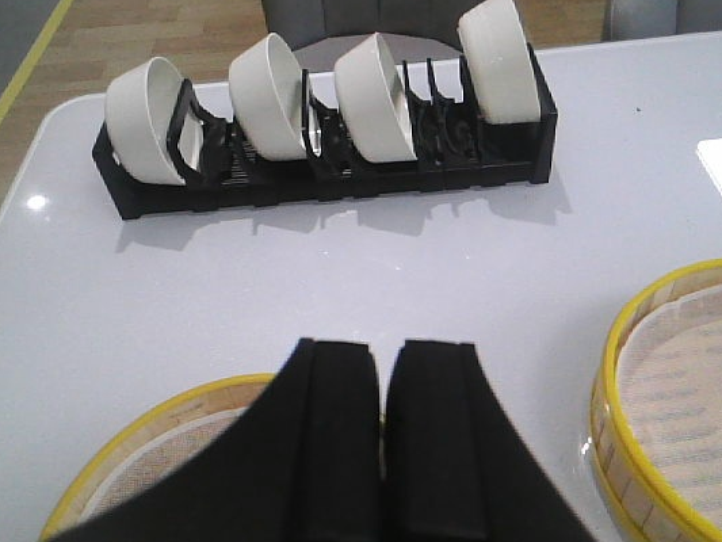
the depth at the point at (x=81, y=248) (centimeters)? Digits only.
61.1
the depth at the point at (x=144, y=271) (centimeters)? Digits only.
58.5
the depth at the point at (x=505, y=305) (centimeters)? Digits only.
52.5
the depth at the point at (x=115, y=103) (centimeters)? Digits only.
57.5
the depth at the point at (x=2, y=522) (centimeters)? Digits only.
44.9
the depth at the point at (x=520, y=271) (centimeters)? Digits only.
54.6
